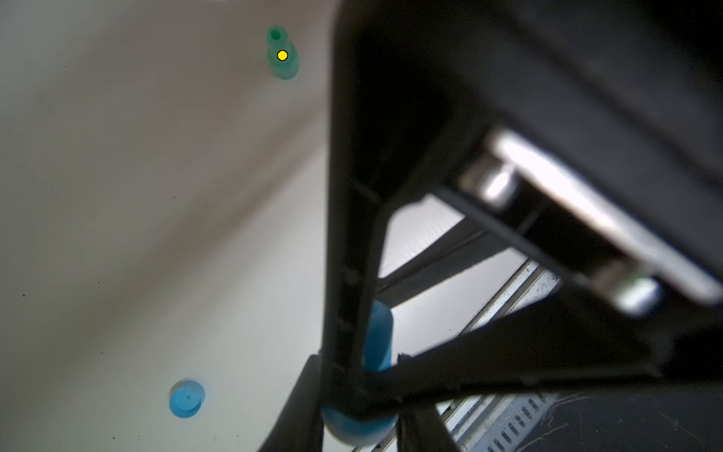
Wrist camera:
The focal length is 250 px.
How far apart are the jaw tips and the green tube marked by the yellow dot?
About 23.1 cm.

